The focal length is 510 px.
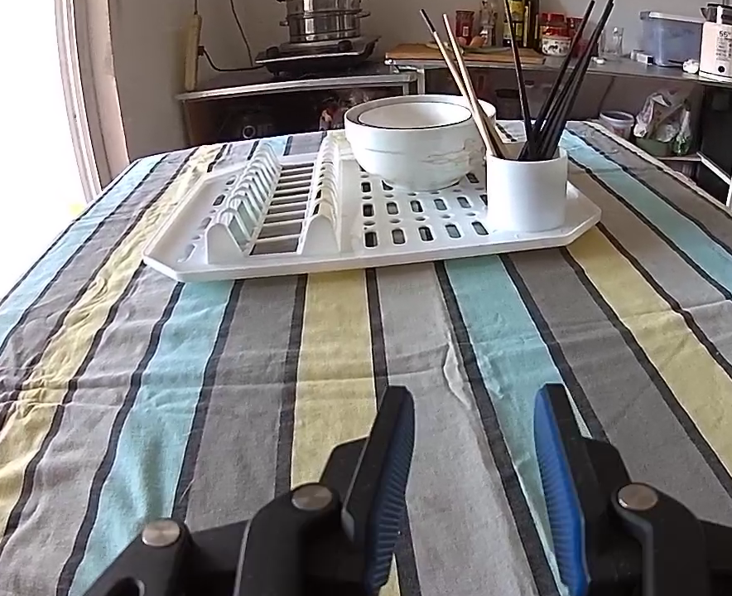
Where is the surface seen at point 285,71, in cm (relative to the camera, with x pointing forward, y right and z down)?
(137.1, -25.7, -64.4)

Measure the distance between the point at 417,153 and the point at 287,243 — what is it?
142 mm

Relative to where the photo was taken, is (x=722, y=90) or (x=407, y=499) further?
(x=722, y=90)

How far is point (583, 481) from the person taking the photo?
0.258 feet

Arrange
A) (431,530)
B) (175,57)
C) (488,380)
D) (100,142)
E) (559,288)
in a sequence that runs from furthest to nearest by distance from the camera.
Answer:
(175,57)
(100,142)
(559,288)
(488,380)
(431,530)

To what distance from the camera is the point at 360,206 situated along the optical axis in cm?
47.5

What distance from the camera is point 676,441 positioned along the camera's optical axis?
0.21 meters

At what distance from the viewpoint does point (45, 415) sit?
27.0 centimetres

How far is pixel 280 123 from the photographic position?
1.55 metres

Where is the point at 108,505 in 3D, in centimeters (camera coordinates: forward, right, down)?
(21.5, -13.2, 10.1)

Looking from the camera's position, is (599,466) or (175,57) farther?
(175,57)

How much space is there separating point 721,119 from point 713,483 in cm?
173.3

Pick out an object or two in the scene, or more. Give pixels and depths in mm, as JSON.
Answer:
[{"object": "drying tray", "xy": [413, 245], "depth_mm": 394}, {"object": "white cup", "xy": [527, 191], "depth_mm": 375}]

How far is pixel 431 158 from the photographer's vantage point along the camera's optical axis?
0.45m

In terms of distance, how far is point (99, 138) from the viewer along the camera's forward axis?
47.41 inches

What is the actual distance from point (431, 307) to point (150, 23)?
1.33 meters

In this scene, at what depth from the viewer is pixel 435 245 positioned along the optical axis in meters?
0.39

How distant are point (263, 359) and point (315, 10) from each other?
137.7 centimetres
